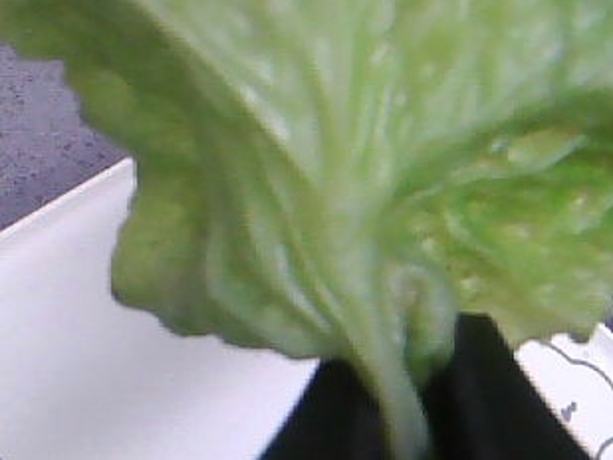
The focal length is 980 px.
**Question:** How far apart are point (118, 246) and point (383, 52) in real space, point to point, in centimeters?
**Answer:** Roughly 4.3 centimeters.

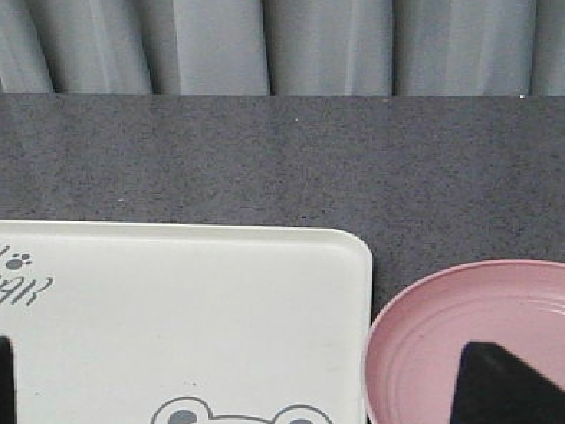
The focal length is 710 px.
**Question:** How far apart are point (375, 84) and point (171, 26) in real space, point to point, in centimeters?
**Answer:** Roughly 22.1 centimeters.

